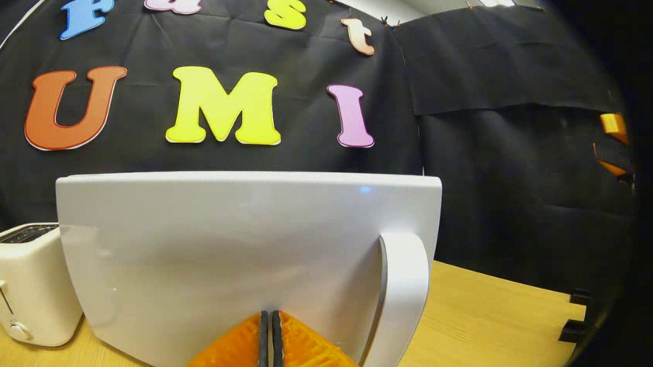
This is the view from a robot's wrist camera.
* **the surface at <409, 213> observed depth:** 14 centimeters.
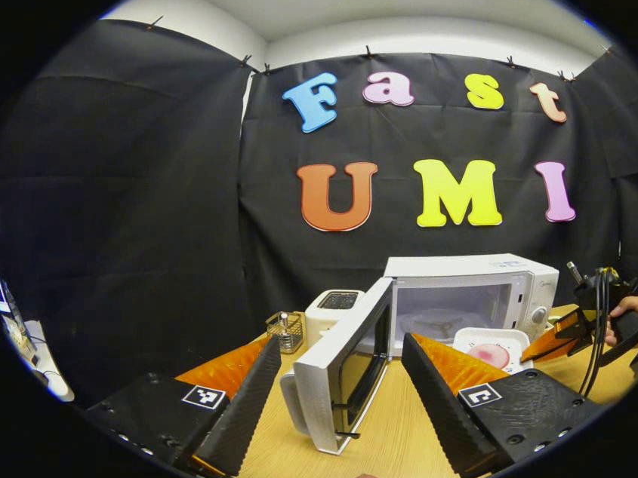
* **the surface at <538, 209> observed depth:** 62 centimeters.
